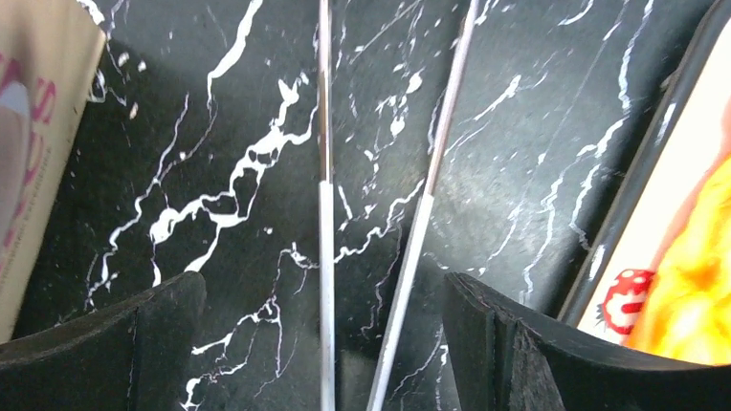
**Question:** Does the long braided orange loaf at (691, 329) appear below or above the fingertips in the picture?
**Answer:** In the picture, the long braided orange loaf at (691, 329) is below the fingertips.

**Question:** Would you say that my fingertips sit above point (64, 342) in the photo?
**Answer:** Yes.

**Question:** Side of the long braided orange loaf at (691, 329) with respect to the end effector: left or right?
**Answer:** Right, that's it.

